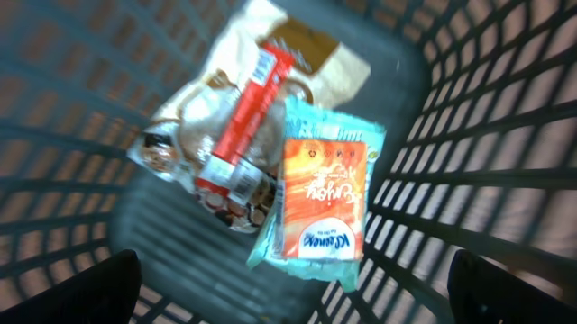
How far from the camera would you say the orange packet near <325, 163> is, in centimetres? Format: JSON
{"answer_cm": 18.5}
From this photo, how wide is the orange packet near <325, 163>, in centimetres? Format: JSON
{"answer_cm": 5.1}
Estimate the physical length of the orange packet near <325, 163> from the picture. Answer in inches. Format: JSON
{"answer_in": 3.0}
